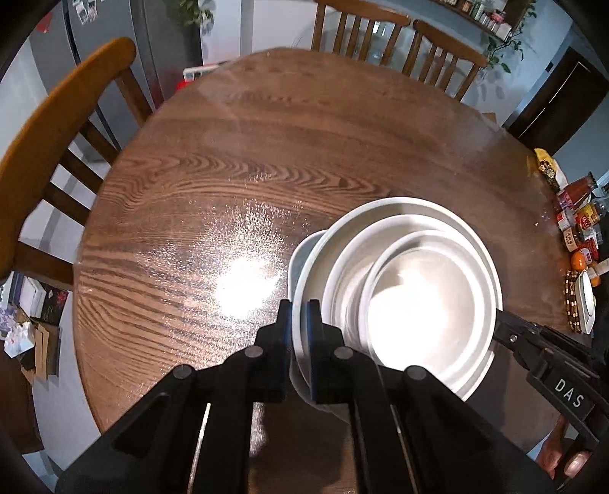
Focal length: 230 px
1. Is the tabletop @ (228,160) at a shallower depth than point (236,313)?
no
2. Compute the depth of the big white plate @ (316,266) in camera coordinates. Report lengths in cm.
~11.9 centimeters
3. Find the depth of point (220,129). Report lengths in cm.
~25.4 centimeters
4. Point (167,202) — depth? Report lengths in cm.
~20.7 centimeters
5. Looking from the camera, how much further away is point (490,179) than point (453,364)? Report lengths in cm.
~20.6 centimeters
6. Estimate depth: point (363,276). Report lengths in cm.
~12.4 centimeters
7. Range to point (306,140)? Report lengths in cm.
~26.3 centimeters
